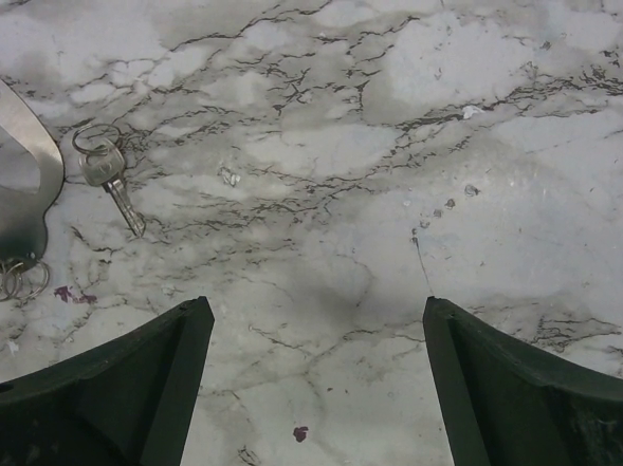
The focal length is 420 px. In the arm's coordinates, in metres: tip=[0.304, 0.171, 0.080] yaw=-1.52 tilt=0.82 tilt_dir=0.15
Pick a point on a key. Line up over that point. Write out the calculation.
Key: pixel (103, 171)
Spot straight below the gripper: (333, 287)
Gap right in the image ≈ -0.120 m
Gap up in the image ≈ 0.063 m
Image right, in the arm's axes = (cos(yaw), sin(yaw)) = (cos(-1.52), sin(-1.52)) = (0.051, -0.999)
Image up, in the arm's axes = (-sin(yaw), cos(yaw)) = (0.999, 0.051)
Move = gap right × image right + gap up × image up = -0.120 × (0.051, -0.999) + 0.063 × (0.999, 0.051) = (0.057, 0.123) m
Goal = tip + move = (0.304, 0.171) + (0.057, 0.123) = (0.361, 0.294) m
Distance to move = √(0.057² + 0.123²) = 0.136 m
Lined up to begin with (within 0.02 m)? 0.136 ≥ 0.02, so no
